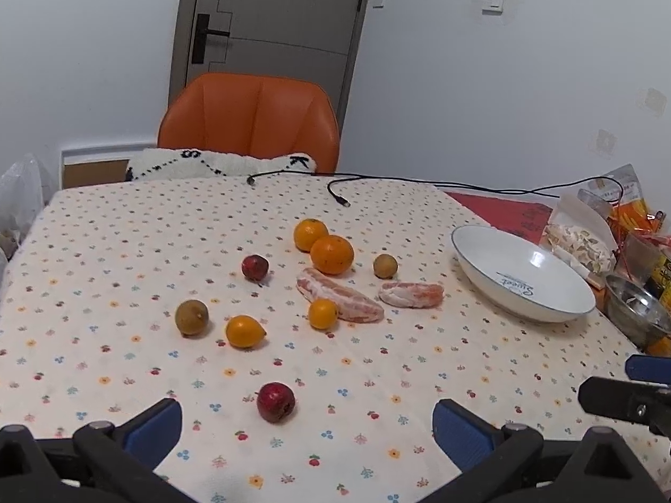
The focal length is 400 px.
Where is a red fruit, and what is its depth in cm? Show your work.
Location: (277, 402)
Edge pixels: (260, 388), (289, 416)
Size in pixels = sqrt((289 - 260)^2 + (416 - 388)^2) = 40 px
Real size: about 2.6 cm
Distance from the camera = focal length * real size / size in pixels = 400 * 2.6 / 40 = 26.0 cm
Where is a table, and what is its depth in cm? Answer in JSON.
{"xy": [100, 252], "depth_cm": 37.7}
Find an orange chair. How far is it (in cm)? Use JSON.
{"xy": [254, 119], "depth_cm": 99.9}
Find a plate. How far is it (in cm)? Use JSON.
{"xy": [523, 279], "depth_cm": 48.5}
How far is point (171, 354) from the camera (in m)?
0.28
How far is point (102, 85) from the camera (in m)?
1.33
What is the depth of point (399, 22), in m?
1.38
